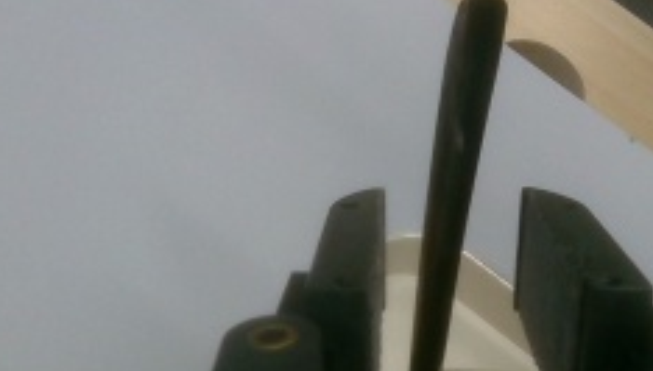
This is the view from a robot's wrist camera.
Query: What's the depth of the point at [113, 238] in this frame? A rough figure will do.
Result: 200 mm
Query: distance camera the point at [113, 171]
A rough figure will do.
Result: 210 mm
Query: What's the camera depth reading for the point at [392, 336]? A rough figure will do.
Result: 195 mm
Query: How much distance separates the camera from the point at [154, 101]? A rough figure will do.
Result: 224 mm
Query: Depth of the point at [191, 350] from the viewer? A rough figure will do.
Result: 187 mm
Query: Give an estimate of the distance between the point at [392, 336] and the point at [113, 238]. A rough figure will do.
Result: 94 mm
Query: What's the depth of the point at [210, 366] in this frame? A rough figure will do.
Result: 185 mm
